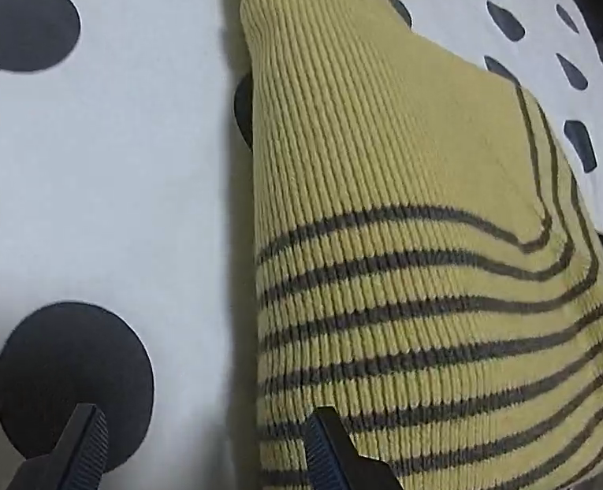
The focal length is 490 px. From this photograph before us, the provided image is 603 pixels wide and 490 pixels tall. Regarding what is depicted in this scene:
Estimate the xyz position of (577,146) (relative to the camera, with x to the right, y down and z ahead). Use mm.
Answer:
(291, -105, 445)

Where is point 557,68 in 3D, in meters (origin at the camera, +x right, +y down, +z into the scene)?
(0.322, -0.217, 0.515)

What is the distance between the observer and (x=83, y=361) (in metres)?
0.145

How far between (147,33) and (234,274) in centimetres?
12.1

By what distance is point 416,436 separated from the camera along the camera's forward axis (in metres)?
0.139

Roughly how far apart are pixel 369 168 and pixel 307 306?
52mm

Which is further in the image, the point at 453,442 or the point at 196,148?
the point at 196,148

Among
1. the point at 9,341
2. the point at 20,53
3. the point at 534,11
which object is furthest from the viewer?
the point at 534,11

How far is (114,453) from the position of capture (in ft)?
0.459

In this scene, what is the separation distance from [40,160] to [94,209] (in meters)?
0.029

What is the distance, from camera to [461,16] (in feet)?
1.335

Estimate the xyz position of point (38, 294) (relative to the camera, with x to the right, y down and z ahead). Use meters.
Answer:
(-0.086, 0.015, 0.144)

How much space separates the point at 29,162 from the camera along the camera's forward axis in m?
0.157

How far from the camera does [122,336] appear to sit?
0.510 ft

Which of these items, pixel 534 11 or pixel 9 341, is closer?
pixel 9 341

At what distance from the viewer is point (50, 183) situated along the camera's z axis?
0.159 m

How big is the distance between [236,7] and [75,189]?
0.147 m

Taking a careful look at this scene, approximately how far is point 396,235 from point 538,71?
0.432m

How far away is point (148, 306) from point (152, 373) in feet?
0.077

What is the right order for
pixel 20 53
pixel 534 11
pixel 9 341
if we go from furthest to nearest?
1. pixel 534 11
2. pixel 20 53
3. pixel 9 341

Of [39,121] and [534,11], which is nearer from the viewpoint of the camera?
[39,121]

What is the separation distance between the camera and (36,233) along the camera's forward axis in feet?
0.492

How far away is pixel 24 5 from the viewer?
7.09 inches
